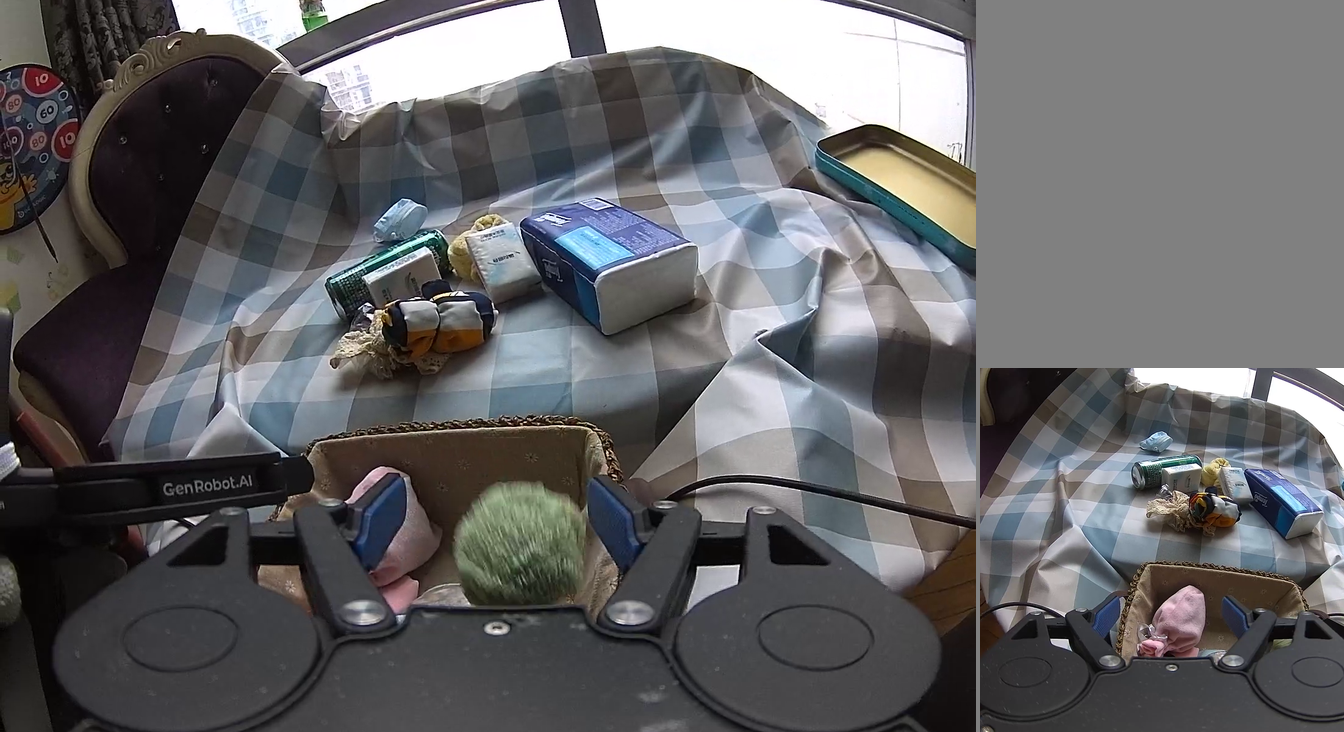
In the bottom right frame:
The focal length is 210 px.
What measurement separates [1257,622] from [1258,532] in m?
0.290

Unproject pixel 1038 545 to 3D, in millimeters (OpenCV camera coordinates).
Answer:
(-206, -7, 303)

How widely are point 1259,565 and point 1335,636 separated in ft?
0.839

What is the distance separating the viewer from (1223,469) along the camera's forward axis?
0.374 metres

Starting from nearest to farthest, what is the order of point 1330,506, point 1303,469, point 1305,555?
point 1305,555, point 1330,506, point 1303,469

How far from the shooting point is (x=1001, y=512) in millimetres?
339

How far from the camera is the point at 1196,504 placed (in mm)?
291

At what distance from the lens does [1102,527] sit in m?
0.325

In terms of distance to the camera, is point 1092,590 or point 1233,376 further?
point 1233,376

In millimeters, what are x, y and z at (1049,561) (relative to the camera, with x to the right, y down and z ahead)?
(-143, 14, 238)

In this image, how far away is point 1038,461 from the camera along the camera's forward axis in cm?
46.8

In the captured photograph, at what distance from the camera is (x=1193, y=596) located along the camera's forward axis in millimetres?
254

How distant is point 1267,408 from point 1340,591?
629mm

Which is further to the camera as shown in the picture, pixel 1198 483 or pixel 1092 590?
pixel 1198 483

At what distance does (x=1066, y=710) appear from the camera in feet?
0.122

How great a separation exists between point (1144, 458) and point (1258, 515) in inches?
13.14

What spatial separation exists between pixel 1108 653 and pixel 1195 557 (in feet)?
0.822

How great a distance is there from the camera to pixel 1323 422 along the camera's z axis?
62.9 cm

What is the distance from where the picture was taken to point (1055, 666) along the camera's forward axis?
2.07 inches

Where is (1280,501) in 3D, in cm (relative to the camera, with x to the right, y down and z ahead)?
(20.7, -8.6, 31.9)

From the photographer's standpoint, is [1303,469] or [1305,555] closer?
[1305,555]

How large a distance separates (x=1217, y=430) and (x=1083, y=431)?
1.395 feet

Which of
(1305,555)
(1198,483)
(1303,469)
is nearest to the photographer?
(1305,555)
